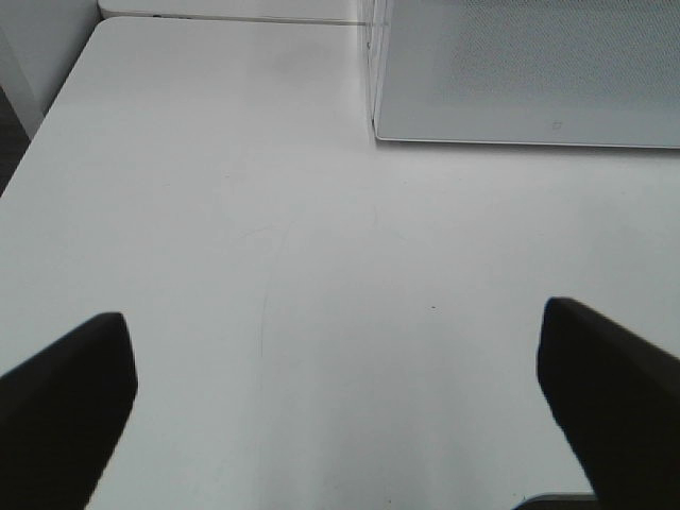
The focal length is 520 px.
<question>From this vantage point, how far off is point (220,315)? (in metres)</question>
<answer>0.419 metres</answer>
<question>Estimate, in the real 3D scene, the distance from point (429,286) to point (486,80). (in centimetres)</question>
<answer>20.2 centimetres</answer>
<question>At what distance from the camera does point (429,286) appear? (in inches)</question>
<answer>17.5 inches</answer>
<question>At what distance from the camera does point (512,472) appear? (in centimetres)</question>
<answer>34.9 centimetres</answer>
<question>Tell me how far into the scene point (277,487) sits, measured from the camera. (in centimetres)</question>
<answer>33.8 centimetres</answer>
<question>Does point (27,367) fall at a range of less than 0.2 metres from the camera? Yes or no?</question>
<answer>yes</answer>
